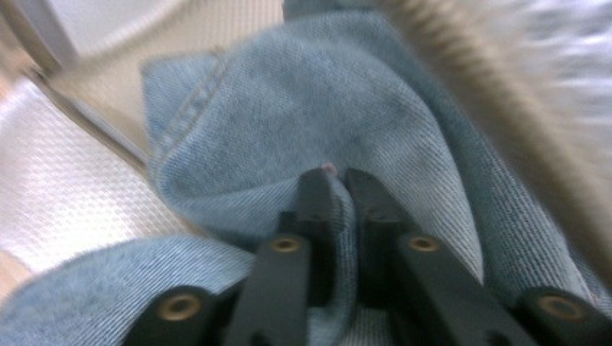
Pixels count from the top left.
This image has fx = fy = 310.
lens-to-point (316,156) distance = 12.3 cm
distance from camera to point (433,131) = 10.6 cm
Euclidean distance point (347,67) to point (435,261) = 7.8 cm
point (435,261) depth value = 6.6 cm
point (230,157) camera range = 12.3 cm
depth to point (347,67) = 11.7 cm
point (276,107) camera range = 12.4 cm
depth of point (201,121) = 11.8 cm
